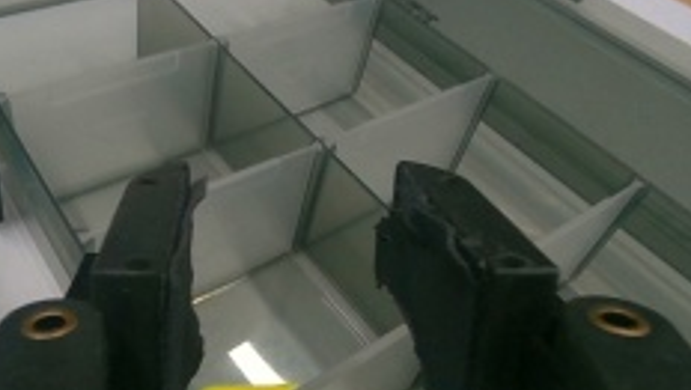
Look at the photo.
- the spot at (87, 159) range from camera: 6.9 inches
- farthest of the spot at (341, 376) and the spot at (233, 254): the spot at (233, 254)
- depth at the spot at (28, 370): 2.3 inches
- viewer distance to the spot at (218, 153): 8.0 inches
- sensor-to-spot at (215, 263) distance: 6.3 inches
